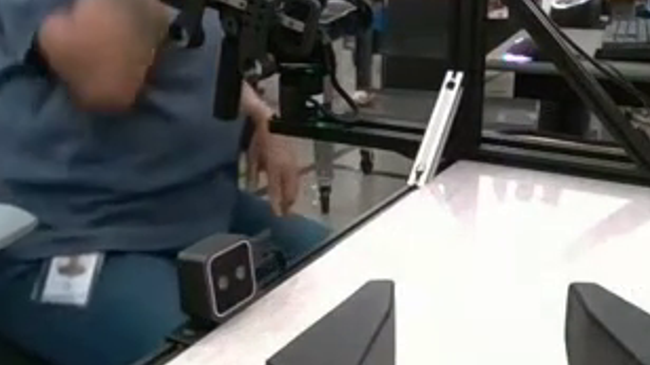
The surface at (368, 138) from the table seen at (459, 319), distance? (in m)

0.417 metres.

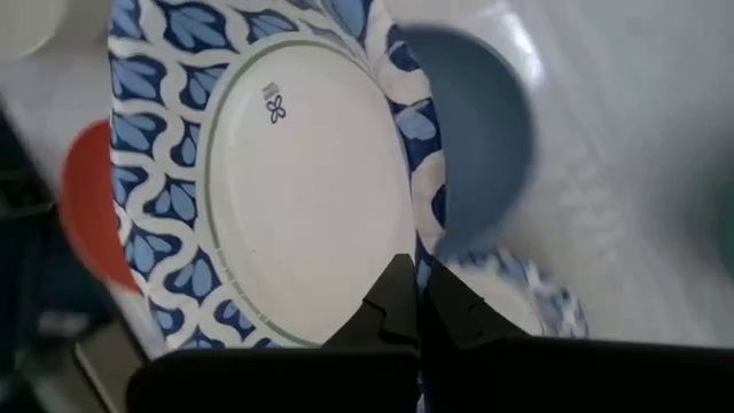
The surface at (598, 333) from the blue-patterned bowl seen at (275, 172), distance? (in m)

0.270 metres.

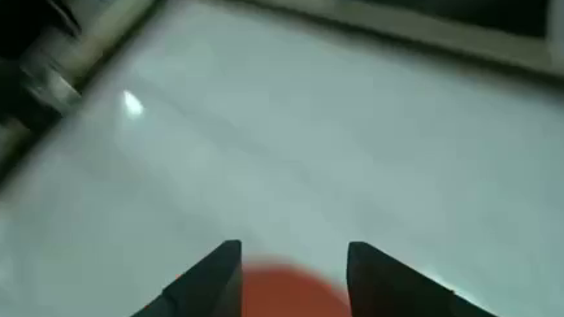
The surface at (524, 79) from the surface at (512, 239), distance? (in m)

0.155 metres.

